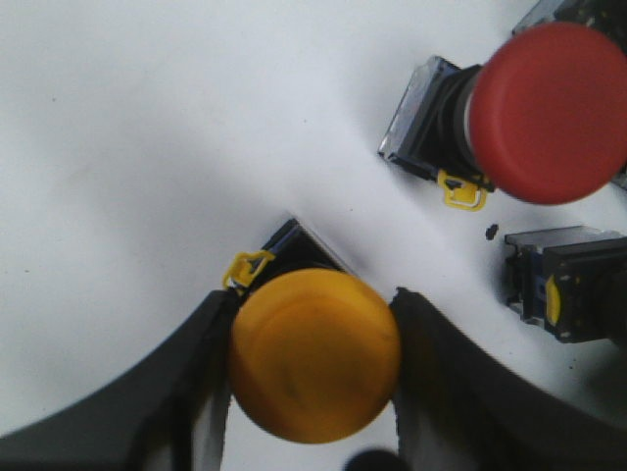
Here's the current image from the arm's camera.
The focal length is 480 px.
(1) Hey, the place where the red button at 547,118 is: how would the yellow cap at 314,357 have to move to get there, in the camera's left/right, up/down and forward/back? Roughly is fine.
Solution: right: 5 cm, up: 5 cm, back: 0 cm
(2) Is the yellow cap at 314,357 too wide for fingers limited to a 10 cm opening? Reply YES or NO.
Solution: NO
